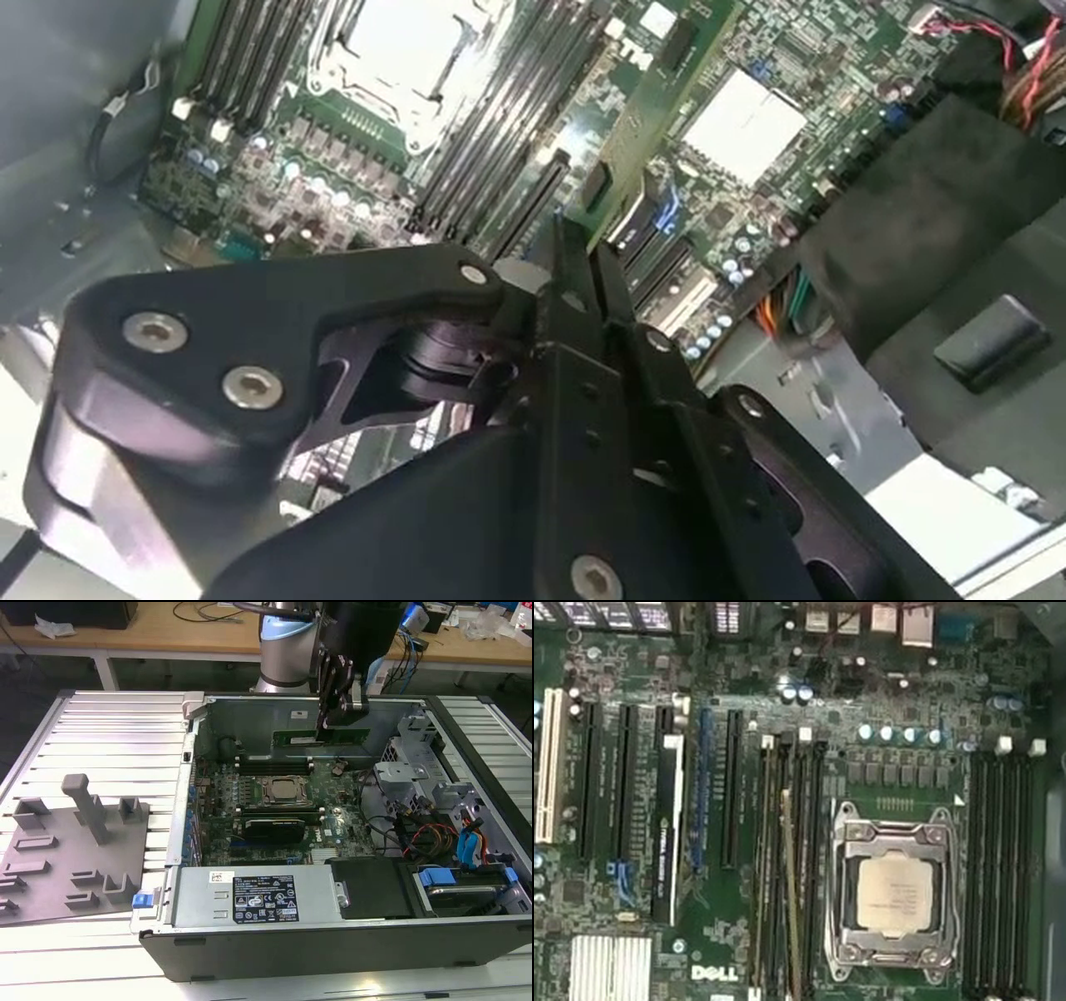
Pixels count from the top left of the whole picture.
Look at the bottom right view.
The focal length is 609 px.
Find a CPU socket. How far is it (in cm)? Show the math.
Location: (896, 894)
Opposite edges: (892, 821), (892, 966)
Apparent size = 966 − 821 = 145 px
Actual size ≈ 8.2 cm
Depth = focal length × actual size ÷ apparent size = 609 × 8.2 ÷ 145 = 34.4 cm
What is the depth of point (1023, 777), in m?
0.36
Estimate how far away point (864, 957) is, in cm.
34.7
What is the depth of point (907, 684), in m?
0.36
